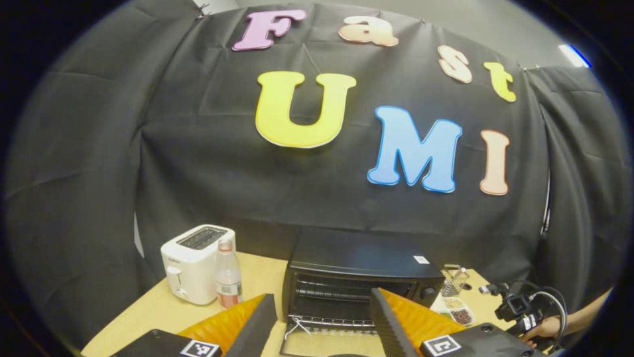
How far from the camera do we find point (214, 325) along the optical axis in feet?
0.26

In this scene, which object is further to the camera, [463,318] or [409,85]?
[409,85]

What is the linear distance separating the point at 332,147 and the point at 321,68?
0.36 metres

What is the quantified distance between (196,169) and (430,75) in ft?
3.37

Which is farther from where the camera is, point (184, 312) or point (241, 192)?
point (241, 192)

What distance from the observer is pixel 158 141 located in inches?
27.53

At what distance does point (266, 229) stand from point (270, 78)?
635 mm

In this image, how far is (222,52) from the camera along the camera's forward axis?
69.5cm

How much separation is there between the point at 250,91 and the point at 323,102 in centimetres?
27.4

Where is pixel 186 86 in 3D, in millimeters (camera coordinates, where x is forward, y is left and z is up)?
(694, 545, 462)

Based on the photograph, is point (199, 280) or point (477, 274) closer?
point (199, 280)

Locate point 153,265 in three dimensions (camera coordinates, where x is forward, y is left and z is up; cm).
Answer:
(69.3, 77.5, -43.0)

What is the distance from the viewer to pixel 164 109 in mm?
694

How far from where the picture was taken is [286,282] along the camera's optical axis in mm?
373

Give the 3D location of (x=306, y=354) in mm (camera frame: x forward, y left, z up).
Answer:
(280, 22, -390)

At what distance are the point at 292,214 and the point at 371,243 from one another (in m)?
0.31

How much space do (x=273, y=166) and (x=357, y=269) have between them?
0.48 metres

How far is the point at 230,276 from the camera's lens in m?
0.38

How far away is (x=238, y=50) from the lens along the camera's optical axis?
699mm

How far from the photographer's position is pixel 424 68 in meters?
0.69

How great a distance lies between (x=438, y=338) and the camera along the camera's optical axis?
0.179ft
